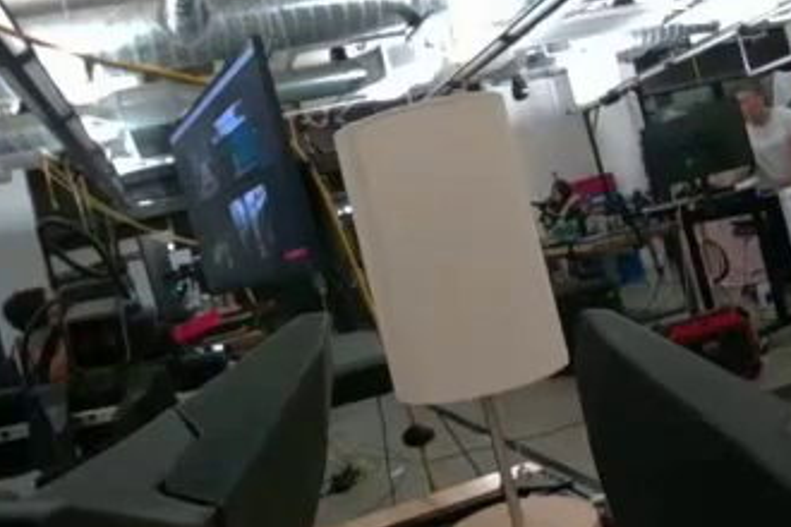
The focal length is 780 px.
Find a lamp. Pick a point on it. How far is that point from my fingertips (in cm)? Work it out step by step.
Where the fingertips would meet: pixel (465, 338), depth ≈ 10.9 cm
Lamp: pixel (430, 154), depth ≈ 64.2 cm
Ahead = object depth − fingertip depth = 64.2 − 10.9 = 53.3 cm
Right of the fingertips ≈ 2.3 cm
Down from the fingertips ≈ -6.0 cm
Straight-line distance = √(ahead² + right² + down²) = √(53.3² + 2.3² + (-6.0)²) = 53.7 cm
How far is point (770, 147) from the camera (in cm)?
442.8
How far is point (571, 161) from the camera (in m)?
5.24
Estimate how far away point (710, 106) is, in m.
5.08
